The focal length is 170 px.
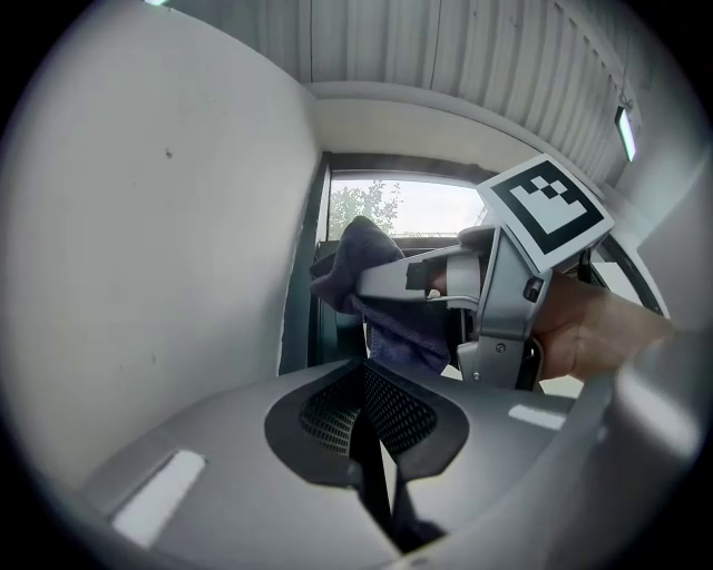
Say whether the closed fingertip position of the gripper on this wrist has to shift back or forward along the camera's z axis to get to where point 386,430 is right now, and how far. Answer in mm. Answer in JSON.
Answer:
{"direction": "back", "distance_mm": 35}

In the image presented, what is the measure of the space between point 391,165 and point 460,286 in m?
0.990

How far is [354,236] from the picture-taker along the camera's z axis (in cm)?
14.9

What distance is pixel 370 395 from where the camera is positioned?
0.295 ft

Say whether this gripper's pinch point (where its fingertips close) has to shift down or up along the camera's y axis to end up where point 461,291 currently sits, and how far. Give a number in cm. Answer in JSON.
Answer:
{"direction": "up", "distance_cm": 4.8}

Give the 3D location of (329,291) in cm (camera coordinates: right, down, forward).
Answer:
(-2.9, 0.9, 15.3)

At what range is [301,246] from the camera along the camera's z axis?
27.5 cm

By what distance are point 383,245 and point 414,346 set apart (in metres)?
0.094

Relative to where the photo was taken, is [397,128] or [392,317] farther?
[397,128]

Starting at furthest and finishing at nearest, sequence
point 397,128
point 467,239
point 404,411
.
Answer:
point 397,128 → point 467,239 → point 404,411

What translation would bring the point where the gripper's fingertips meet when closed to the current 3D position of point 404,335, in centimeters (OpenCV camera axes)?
(2.7, -1.1, 1.6)

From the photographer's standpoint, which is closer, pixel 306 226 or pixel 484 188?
pixel 484 188

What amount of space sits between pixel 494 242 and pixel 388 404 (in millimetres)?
100

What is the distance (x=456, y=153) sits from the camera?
76.8 cm

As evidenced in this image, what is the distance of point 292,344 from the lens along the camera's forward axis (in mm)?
174

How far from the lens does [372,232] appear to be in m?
0.157

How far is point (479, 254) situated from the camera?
0.086 metres

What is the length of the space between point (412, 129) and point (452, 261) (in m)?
0.997

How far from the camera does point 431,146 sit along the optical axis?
74.7 centimetres

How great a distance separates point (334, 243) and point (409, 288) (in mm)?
228

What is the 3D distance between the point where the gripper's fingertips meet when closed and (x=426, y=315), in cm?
5.4

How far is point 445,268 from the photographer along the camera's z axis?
0.333 feet

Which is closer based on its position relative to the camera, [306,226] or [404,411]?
[404,411]

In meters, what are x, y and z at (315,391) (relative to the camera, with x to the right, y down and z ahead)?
(-0.019, 0.047, 0.064)

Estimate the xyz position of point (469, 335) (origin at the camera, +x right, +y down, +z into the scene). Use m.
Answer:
(0.080, 0.040, 0.108)

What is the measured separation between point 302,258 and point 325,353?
14.9 cm

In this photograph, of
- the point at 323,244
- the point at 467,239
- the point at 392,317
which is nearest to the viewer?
the point at 467,239
